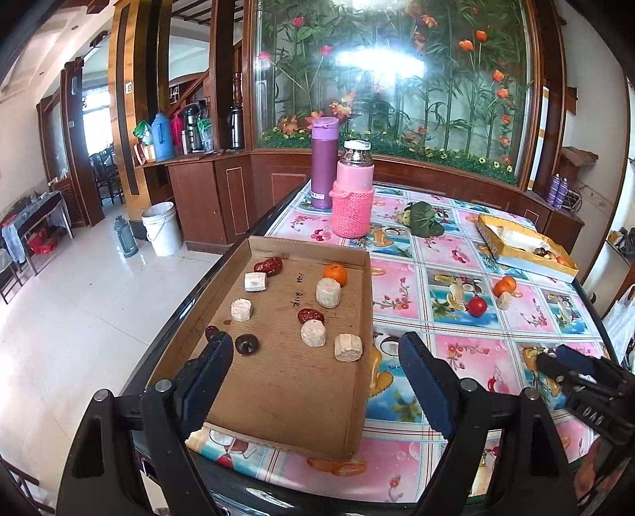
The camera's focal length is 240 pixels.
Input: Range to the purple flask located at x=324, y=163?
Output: about 53.1 cm
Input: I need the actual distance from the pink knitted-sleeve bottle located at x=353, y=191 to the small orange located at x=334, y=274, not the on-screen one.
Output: about 16.7 cm
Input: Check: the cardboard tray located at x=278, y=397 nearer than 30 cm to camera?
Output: yes
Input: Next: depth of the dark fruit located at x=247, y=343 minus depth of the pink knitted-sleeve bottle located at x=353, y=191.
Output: about -16.4 cm
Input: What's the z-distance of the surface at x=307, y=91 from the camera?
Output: about 117.7 cm
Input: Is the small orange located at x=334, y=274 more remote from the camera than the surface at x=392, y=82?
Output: no
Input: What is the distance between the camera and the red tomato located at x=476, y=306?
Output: about 30.7 cm
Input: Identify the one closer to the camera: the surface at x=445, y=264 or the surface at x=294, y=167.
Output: the surface at x=445, y=264
